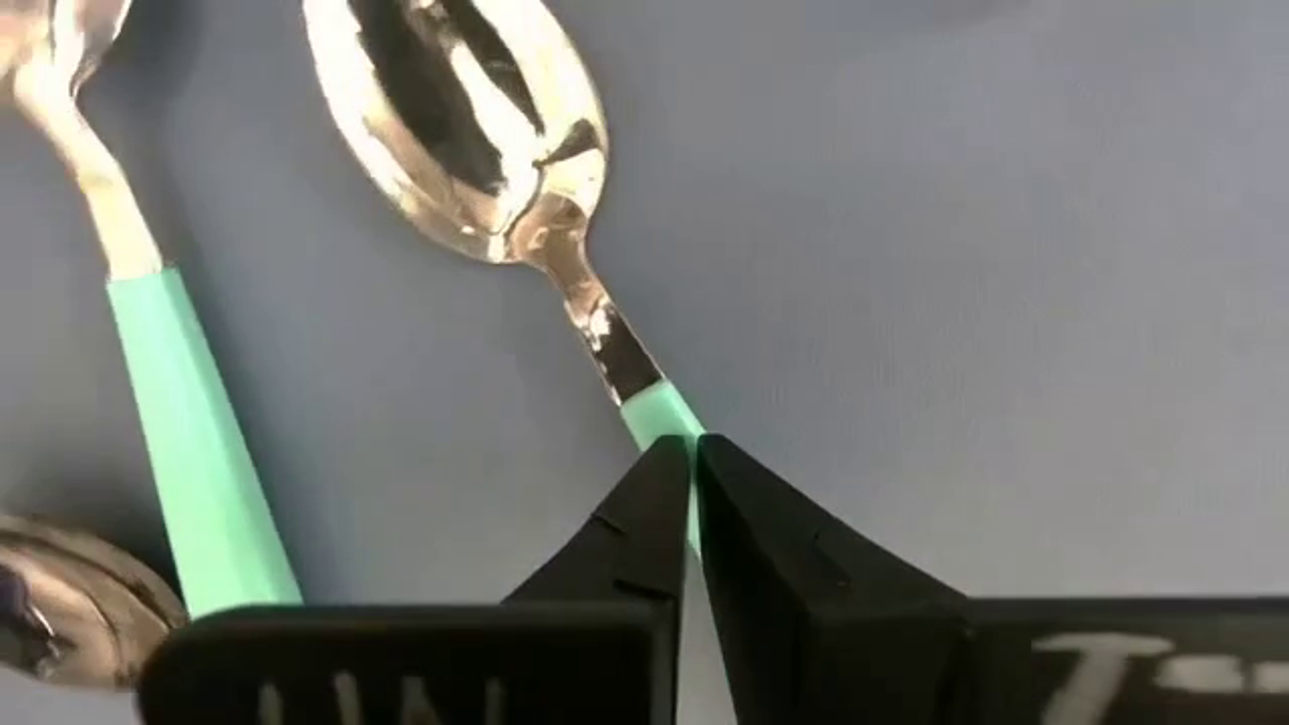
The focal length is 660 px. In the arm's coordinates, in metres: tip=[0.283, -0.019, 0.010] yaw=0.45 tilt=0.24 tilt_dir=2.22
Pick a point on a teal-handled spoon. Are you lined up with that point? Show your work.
Teal-handled spoon: pixel (230, 572)
Spot straight below the gripper: (699, 448)
Offset right in the picture ≈ -0.084 m
Offset up in the picture ≈ -0.020 m
Picture right, in the arm's axes = (cos(yaw), sin(yaw)) = (cos(0.45), sin(0.45)) = (0.900, 0.435)
Picture up, in the arm's axes = (-sin(yaw), cos(yaw)) = (-0.435, 0.900)
Move = offset right × picture right + offset up × picture up = -0.084 × (0.900, 0.435) + (-0.020) × (-0.435, 0.900) = (-0.067, -0.055) m
Goal = tip + move = (0.283, -0.019) + (-0.067, -0.055) = (0.216, -0.074) m
Distance to move = √((-0.067)² + (-0.055)²) = 0.087 m
Lined up (within 0.02 m)? 0.087 ≥ 0.02, so no
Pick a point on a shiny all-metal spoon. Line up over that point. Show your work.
Shiny all-metal spoon: pixel (91, 611)
Spot straight below the gripper: (699, 448)
Offset right in the picture ≈ -0.113 m
Offset up in the picture ≈ -0.030 m
Picture right, in the arm's axes = (cos(yaw), sin(yaw)) = (cos(0.45), sin(0.45)) = (0.900, 0.435)
Picture up, in the arm's axes = (-sin(yaw), cos(yaw)) = (-0.435, 0.900)
Move = offset right × picture right + offset up × picture up = -0.113 × (0.900, 0.435) + (-0.030) × (-0.435, 0.900) = (-0.089, -0.076) m
Goal = tip + move = (0.283, -0.019) + (-0.089, -0.076) = (0.194, -0.095) m
Distance to move = √((-0.089)² + (-0.076)²) = 0.117 m
Already lined up (within 0.02 m)? 0.117 ≥ 0.02, so no
